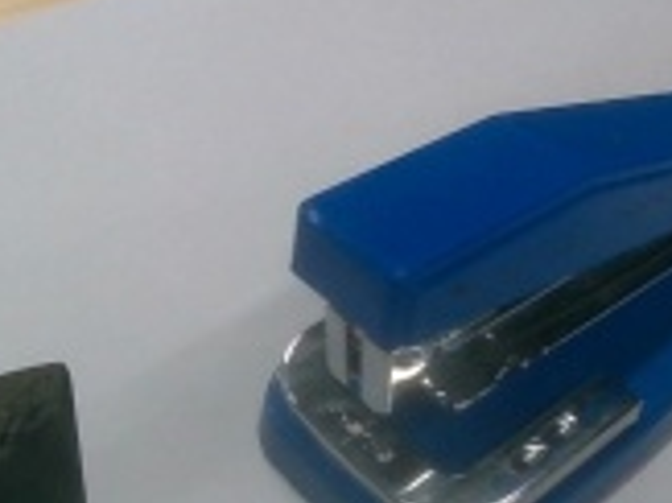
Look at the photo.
dist the spot at pixel (133, 492) to the spot at pixel (657, 385)?
a) 4.8 centimeters
b) 9.7 centimeters

b) 9.7 centimeters

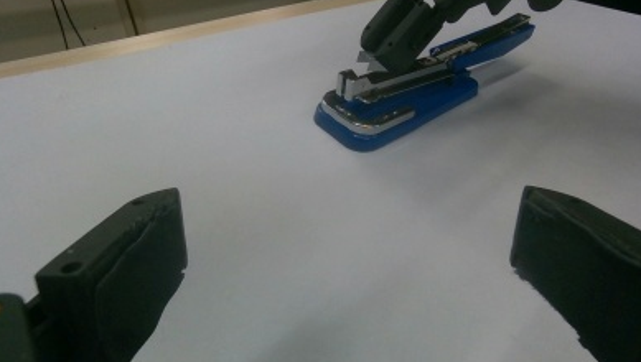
dist the spot at pixel (570, 32) to the spot at pixel (434, 334)?
a) 88.8 centimeters
b) 60.9 centimeters
c) 41.7 centimeters
d) 28.6 centimeters

c) 41.7 centimeters

